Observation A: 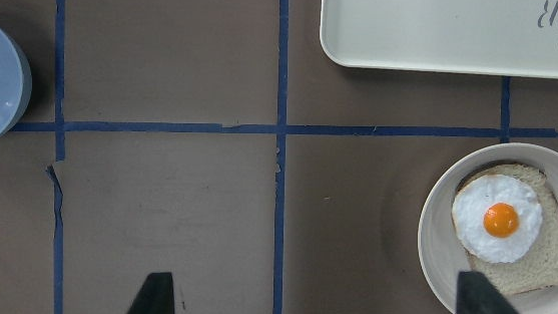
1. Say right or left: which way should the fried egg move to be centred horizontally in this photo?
Left.
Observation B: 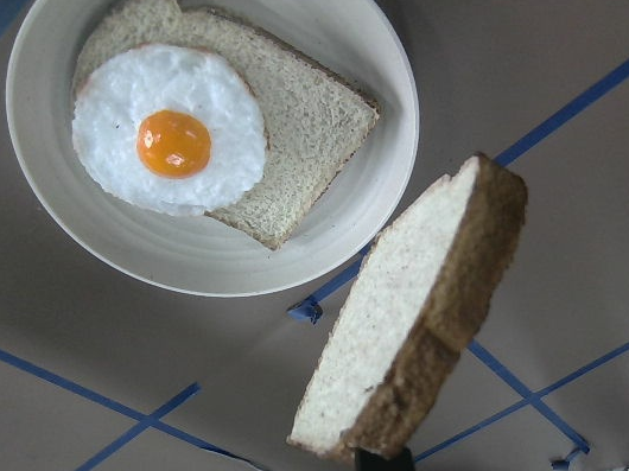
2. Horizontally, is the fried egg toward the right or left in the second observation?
Left.
